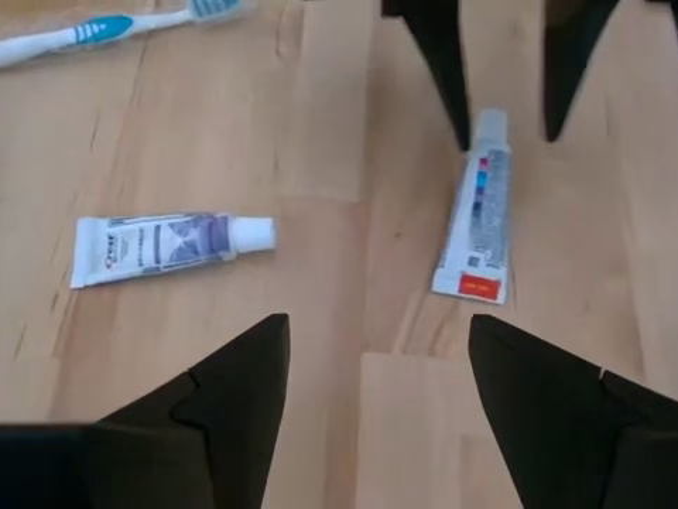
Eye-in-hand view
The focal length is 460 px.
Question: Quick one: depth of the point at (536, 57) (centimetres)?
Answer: Roughly 28.2cm from the viewpoint.

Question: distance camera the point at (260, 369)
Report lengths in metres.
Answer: Estimated at 0.081m.

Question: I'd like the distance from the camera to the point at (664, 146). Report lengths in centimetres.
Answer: Looks like 26.4cm.

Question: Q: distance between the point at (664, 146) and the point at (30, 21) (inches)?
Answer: approx 15.1in

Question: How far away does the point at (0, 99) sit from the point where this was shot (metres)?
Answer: 0.254m from the camera.

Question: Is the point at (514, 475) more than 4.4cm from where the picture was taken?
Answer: yes

